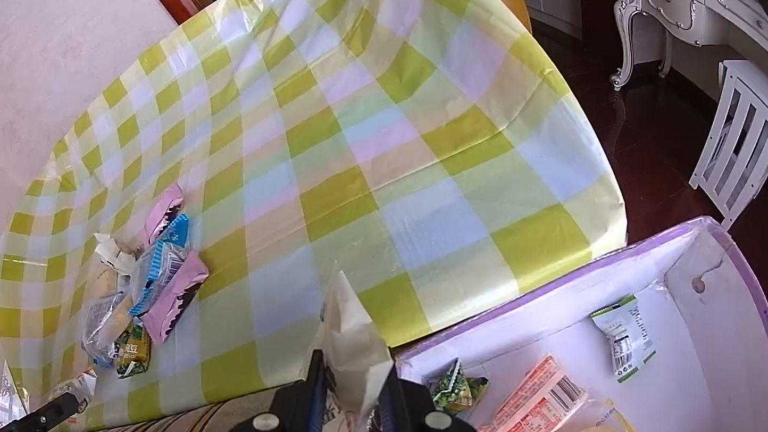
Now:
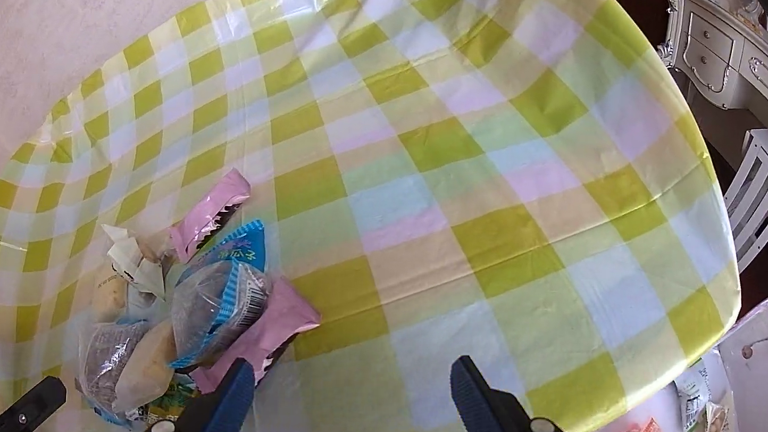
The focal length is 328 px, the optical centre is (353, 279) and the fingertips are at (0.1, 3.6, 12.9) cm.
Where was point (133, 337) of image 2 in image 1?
[114, 304]
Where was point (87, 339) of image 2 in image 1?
[87, 310]
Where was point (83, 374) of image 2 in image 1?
[84, 335]
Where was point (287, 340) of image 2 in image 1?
[191, 288]
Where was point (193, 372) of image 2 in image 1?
[143, 316]
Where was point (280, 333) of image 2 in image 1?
[184, 283]
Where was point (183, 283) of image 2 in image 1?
[138, 262]
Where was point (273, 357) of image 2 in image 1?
[182, 299]
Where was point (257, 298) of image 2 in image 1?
[176, 263]
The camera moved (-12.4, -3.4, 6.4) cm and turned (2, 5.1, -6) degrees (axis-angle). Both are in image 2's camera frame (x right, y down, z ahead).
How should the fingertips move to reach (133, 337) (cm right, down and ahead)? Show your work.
Match in image 1: (114, 304)
Lens distortion: too large to triangulate
Estimated depth ≈ 19.4 cm
Right of the camera ≈ -15.7 cm
Down from the camera ≈ 4.1 cm
Offset = (right, down, depth) - fingertips = (-15.7, 4.1, 19.4) - (0.1, 3.6, 12.9) = (-15.8, 0.5, 6.5) cm
If I closed now, would that point be between the fingertips? no
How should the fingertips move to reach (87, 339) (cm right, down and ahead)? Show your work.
Match in image 1: (87, 310)
Lens distortion: too large to triangulate
Estimated depth ≈ 18.6 cm
Right of the camera ≈ -20.3 cm
Down from the camera ≈ 4.5 cm
Offset = (right, down, depth) - fingertips = (-20.3, 4.5, 18.6) - (0.1, 3.6, 12.9) = (-20.4, 0.9, 5.7) cm
If I closed now, would that point be between the fingertips? no
